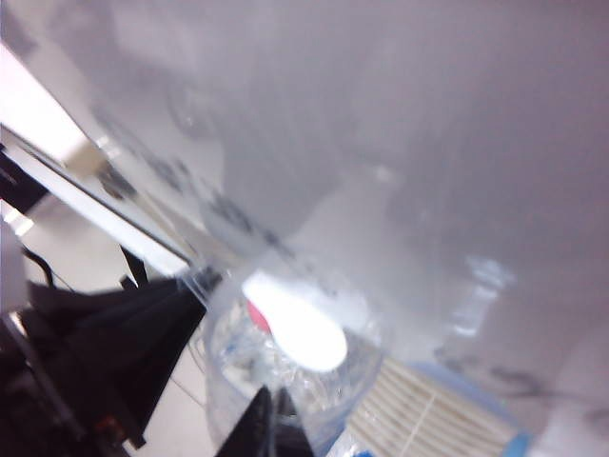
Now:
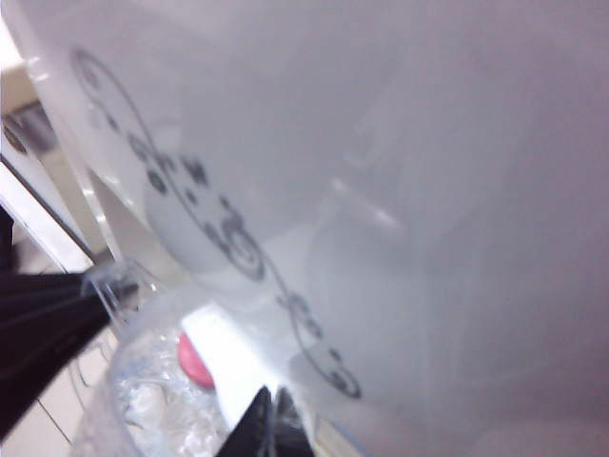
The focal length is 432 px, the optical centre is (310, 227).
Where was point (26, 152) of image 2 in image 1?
[123, 199]
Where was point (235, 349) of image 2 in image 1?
[275, 295]
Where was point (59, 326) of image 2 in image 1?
[166, 317]
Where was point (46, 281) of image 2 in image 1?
[151, 287]
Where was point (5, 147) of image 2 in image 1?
[112, 200]
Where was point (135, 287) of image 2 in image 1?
[219, 278]
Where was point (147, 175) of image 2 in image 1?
[168, 181]
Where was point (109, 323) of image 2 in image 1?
[206, 309]
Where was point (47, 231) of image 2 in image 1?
[163, 260]
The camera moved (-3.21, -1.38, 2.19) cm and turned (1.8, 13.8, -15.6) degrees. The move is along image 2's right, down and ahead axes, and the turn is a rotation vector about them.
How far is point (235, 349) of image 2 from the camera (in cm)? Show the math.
In image 1: (275, 295)
Lens distortion: small
Without the rotation = (275, 295) rotated by (-1.8, -13.8, 15.6) degrees = (146, 286)
Shift in x = 146 - 235 = -89 px
Pixels from centre = 146 - 310 = -164 px
Depth = (focal length * move right - pixels from centre * move ahead) / shift = (432 * (-3.21) - (-164) * 2.19) / (-89) = (-1386.72 - (-359.16)) / (-89) = -1027.56 / (-89) = 11.5 cm
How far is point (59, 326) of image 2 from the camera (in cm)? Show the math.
In image 1: (166, 317)
Lens distortion: small
Without the rotation = (166, 317) rotated by (-1.8, -13.8, 15.6) degrees = (13, 280)
Shift in x = 13 - 59 = -46 px
Pixels from centre = 13 - 310 = -297 px
Depth = (focal length * move right - pixels from centre * move ahead) / shift = (432 * (-3.21) - (-297) * 2.19) / (-46) = (-1386.72 - (-650.43)) / (-46) = -736.29 / (-46) = 16.0 cm
